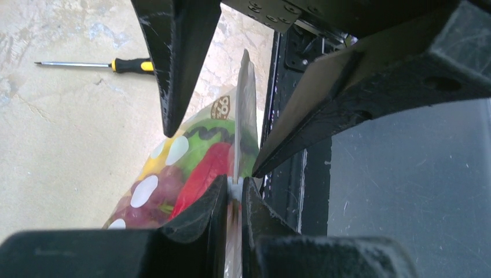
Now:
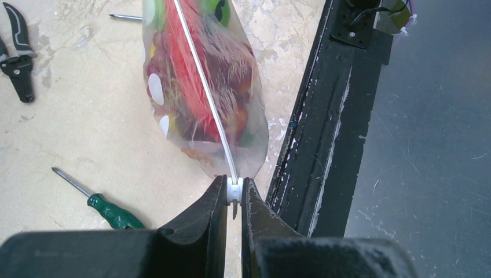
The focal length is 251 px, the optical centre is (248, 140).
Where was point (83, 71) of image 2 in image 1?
[10, 136]
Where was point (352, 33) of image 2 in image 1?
[304, 61]
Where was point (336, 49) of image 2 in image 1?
[291, 77]
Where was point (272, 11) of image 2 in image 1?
[224, 43]
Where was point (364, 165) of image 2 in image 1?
[333, 190]
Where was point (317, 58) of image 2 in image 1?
[275, 89]
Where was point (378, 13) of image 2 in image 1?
[324, 40]
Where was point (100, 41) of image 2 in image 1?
[28, 97]
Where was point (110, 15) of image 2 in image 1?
[36, 63]
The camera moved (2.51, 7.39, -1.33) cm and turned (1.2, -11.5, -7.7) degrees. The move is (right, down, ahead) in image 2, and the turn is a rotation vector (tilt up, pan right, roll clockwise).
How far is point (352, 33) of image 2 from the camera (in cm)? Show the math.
Same point in image 1: (304, 61)
Lens distortion: small
With the camera's turn undone = (304, 61) rotated by (-1.2, 11.5, 7.7) degrees = (370, 73)
Parallax in y = 73 - 33 = 40 px
Pixels from centre = 73 - 140 = -67 px
Depth = (focal length × move down - pixels from centre × move ahead) / parallax = (251 × 7.39 - (-67) × (-1.33)) / 40 = (1854.89 - 89.11) / 40 = 1765.78 / 40 = 44.1 cm
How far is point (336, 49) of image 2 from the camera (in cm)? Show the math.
Same point in image 1: (291, 77)
Lens distortion: small
With the camera's turn undone = (291, 77) rotated by (-1.2, 11.5, 7.7) degrees = (353, 89)
Parallax in y = 89 - 49 = 40 px
Pixels from centre = 89 - 140 = -51 px
Depth = (focal length × move down - pixels from centre × move ahead) / parallax = (251 × 7.39 - (-51) × (-1.33)) / 40 = (1854.89 - 67.83) / 40 = 1787.06 / 40 = 44.7 cm
